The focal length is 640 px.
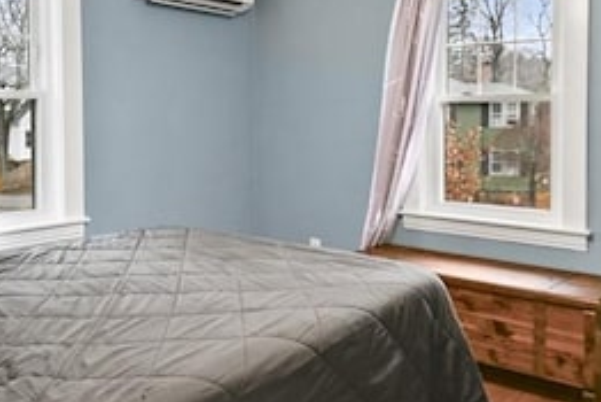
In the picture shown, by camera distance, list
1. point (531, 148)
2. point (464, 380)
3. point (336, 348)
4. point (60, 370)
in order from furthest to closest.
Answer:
1. point (531, 148)
2. point (464, 380)
3. point (336, 348)
4. point (60, 370)

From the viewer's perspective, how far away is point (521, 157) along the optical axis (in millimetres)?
3434

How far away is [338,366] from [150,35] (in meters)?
2.73

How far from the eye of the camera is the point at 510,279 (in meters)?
3.12

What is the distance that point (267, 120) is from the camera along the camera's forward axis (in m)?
4.41

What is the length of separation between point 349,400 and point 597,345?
160 centimetres

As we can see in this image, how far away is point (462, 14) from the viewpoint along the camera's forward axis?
3.57 meters

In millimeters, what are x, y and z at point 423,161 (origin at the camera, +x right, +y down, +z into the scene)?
(725, -244, 3731)

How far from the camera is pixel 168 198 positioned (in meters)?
4.04

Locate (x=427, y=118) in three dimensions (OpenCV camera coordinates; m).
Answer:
(0.74, -0.49, 3.65)

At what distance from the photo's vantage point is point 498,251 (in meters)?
3.48

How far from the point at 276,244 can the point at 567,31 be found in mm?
1836

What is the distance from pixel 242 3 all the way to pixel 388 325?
2.87 metres

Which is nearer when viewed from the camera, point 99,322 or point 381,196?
point 99,322

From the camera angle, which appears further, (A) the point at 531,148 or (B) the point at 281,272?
(A) the point at 531,148

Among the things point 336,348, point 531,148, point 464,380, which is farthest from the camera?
point 531,148

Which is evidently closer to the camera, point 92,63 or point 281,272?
point 281,272

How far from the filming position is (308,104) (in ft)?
13.7

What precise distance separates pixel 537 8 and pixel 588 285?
4.72ft

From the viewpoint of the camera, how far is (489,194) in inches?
141

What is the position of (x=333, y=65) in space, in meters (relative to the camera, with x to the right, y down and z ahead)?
(0.22, -0.88, 4.02)

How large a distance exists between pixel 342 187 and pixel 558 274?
1.42m

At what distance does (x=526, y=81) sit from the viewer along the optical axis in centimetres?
336
